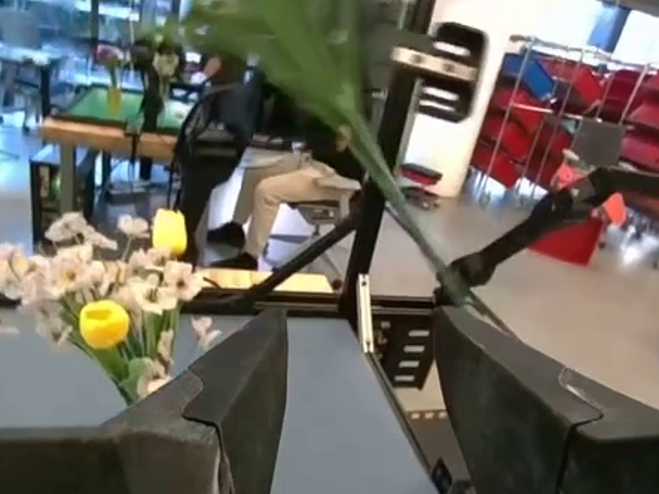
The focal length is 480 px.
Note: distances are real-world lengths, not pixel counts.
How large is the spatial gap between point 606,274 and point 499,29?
244.1cm

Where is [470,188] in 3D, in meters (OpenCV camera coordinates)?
(1.451, -0.606, 5.004)

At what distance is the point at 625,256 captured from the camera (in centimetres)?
467.3

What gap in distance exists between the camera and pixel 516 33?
456.8 cm

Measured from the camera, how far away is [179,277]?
1.352 feet

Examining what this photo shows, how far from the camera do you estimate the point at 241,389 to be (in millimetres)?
67

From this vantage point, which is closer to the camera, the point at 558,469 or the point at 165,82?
the point at 558,469

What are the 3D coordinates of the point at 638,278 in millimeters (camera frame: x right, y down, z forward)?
(2680, 278, 4214)

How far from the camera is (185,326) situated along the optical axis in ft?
2.831

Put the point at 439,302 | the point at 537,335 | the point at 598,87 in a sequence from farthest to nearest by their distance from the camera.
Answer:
the point at 598,87 > the point at 537,335 > the point at 439,302

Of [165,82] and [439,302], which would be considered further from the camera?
[165,82]

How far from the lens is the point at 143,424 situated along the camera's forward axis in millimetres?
58

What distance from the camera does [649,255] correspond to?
437.6 centimetres

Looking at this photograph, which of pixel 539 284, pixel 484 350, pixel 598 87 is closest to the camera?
pixel 484 350

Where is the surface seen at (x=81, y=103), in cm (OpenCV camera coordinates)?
(-112.7, -65.0, 214.0)

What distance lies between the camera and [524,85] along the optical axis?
464.1 centimetres

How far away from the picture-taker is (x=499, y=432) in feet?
0.250

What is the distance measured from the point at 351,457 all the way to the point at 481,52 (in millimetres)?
549

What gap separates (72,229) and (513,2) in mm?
4982

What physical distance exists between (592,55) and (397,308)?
4692 mm

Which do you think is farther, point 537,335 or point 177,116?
point 537,335

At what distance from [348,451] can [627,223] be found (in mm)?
4620

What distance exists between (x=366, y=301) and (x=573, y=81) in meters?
4.577
